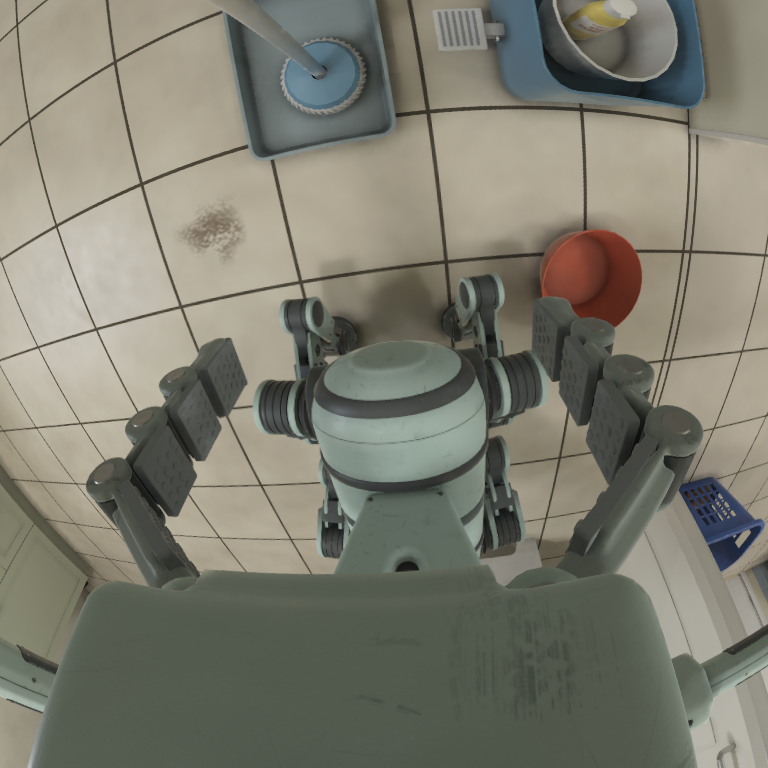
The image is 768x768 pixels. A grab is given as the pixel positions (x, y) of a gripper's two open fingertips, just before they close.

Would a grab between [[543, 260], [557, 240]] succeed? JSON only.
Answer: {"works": false, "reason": "too_narrow"}

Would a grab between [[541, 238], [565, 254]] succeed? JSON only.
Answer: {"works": true}

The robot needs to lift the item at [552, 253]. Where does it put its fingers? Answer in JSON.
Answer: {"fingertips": [[540, 268], [568, 234]]}

